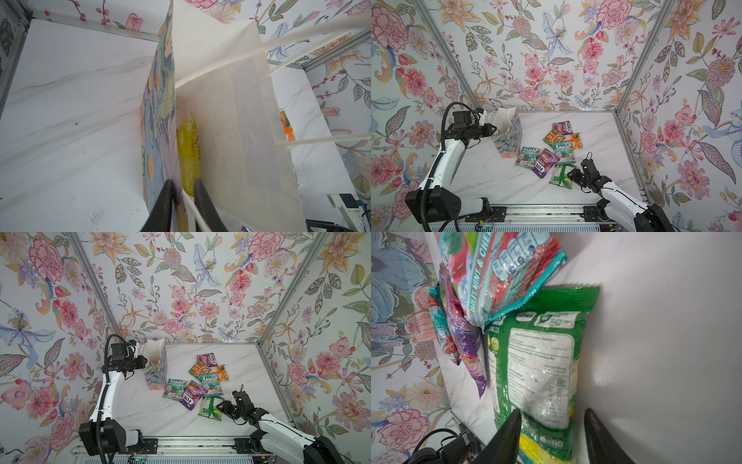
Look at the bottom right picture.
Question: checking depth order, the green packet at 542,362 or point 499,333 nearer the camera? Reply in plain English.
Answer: Weighing the green packet at 542,362 against point 499,333 for camera distance, the nearer is the green packet at 542,362.

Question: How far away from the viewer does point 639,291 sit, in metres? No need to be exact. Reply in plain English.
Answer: The distance between the lens and point 639,291 is 0.06 metres.

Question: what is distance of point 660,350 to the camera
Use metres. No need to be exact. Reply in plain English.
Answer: The estimated depth of point 660,350 from the camera is 0.06 metres.

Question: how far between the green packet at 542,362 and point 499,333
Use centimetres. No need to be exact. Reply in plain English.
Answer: From the green packet at 542,362 to point 499,333 it is 5 centimetres.

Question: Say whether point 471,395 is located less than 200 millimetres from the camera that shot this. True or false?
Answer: false

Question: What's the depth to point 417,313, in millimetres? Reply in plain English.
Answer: From the viewpoint of this photo, point 417,313 is 292 millimetres away.

